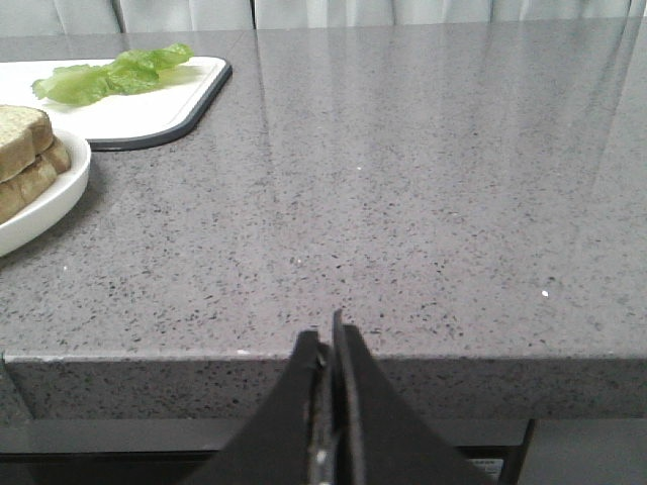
(1) Which is closer to the gripper's fingertips, the bread at column 34, row 156 or the lettuce? Answer in a sentence.
Solution: Of the bread at column 34, row 156 and the lettuce, the one with less distance to the fingertips is the bread.
